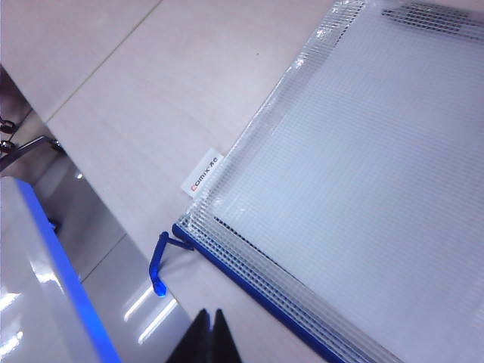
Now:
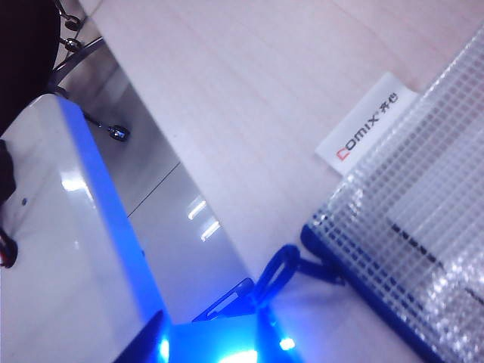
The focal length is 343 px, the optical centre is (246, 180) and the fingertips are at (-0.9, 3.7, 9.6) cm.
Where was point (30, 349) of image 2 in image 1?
out of view
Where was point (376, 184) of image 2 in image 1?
[209, 200]
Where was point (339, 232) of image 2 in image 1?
[192, 226]
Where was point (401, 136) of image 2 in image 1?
[218, 176]
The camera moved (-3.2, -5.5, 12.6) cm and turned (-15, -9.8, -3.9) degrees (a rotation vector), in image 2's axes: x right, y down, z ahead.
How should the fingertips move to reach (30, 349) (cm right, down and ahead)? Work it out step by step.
Same point in image 1: out of view, so can't triangulate
Estimated depth ≈ 22.4 cm
Right of the camera = (x - centre x) · depth / focal length = (30 - 246) · 22.4 / 343 = -14.1 cm
Down from the camera = (y - centre y) · depth / focal length = (349 - 180) · 22.4 / 343 = 11.0 cm
Offset = (right, down, depth) - fingertips = (-14.1, 11.0, 22.4) - (-0.9, 3.7, 9.6) = (-13.2, 7.3, 12.8) cm
If I closed now, would that point be between the fingertips? no
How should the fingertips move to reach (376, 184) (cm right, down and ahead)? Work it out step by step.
Same point in image 1: (209, 200)
Lens distortion: small
Corrected for the turn = (209, 200) rotated by (15, 9.8, 3.9) degrees = (270, 109)
Disparity in x = 270 - 376 = -106 px
Pixels from centre = 270 - 246 = 24 px
Depth = (focal length · move right - pixels from centre · move ahead) / disparity = (343 · (-3.2) - 24 · 12.6) / (-106) = (-1097.6 - 302.4) / (-106) = -1400 / (-106) = 13.2 cm
Right of the camera = (x - centre x) · depth / focal length = (376 - 246) · 13.2 / 343 = 5.0 cm
Down from the camera = (y - centre y) · depth / focal length = (184 - 180) · 13.2 / 343 = 0.2 cm
Offset = (right, down, depth) - fingertips = (5.0, 0.2, 13.2) - (-0.9, 3.7, 9.6) = (5.9, -3.5, 3.6) cm
If I closed now, would that point be between the fingertips? no
